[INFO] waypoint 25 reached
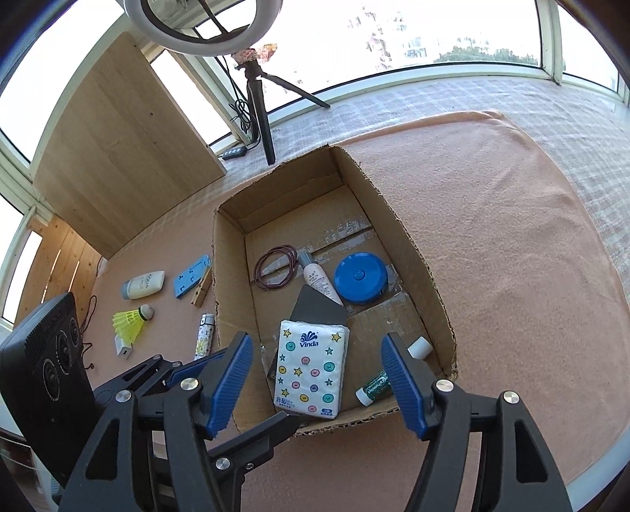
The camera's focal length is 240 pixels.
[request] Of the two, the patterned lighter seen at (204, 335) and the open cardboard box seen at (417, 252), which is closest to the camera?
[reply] the open cardboard box
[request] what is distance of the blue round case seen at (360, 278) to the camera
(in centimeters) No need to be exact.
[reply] 22cm
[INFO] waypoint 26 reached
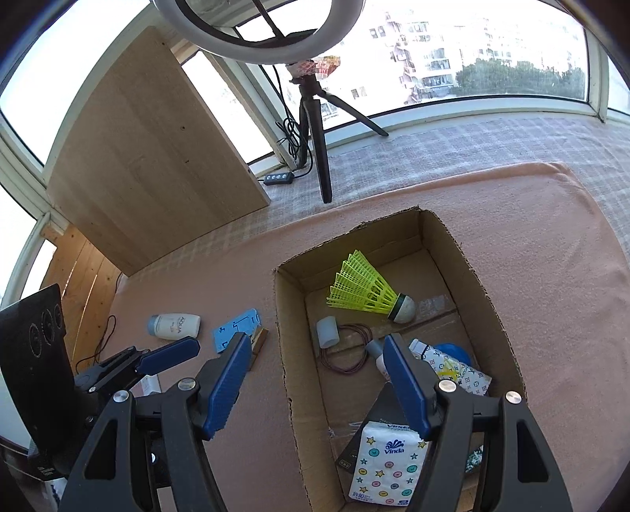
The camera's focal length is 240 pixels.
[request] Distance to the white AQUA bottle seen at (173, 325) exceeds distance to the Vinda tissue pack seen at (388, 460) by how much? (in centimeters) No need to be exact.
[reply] 20cm
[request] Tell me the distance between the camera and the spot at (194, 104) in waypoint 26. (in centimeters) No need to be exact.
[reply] 27cm
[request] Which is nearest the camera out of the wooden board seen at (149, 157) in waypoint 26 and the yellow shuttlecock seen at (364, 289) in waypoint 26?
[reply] the yellow shuttlecock
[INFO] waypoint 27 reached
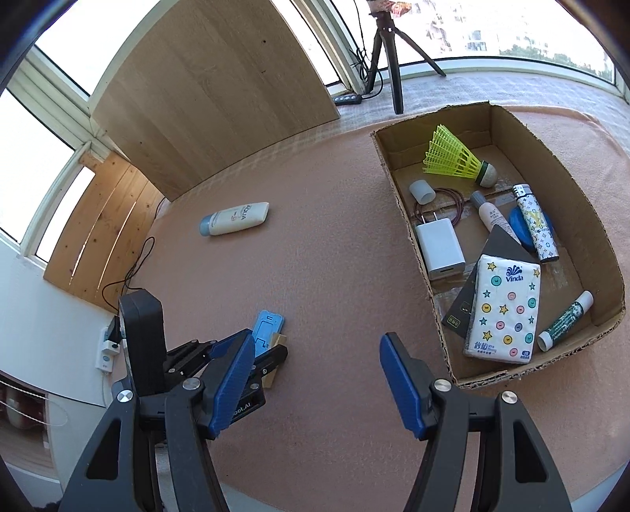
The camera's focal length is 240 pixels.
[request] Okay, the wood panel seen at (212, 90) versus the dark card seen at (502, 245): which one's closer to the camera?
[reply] the dark card
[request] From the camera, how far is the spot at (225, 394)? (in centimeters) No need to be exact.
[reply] 7cm
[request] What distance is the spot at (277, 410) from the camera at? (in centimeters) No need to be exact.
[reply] 22cm
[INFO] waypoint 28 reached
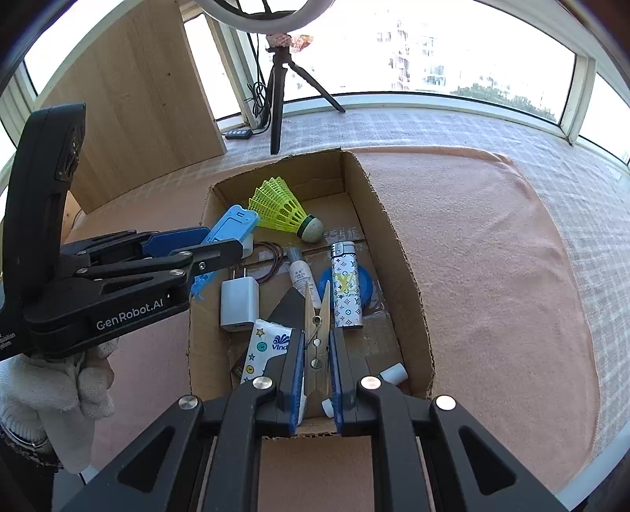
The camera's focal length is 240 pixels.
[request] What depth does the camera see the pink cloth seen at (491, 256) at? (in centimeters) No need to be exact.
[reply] 22cm
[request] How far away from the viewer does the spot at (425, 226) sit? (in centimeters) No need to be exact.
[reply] 25cm
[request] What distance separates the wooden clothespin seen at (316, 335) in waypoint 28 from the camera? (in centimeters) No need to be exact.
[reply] 12cm
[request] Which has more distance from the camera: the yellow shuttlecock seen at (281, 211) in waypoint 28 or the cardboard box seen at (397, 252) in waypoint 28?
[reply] the yellow shuttlecock
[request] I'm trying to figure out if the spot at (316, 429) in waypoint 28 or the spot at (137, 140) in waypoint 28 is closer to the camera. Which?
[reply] the spot at (316, 429) in waypoint 28
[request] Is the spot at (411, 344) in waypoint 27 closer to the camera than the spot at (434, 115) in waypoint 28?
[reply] yes
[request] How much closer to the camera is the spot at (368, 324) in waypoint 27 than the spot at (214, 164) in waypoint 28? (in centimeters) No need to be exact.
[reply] 19cm
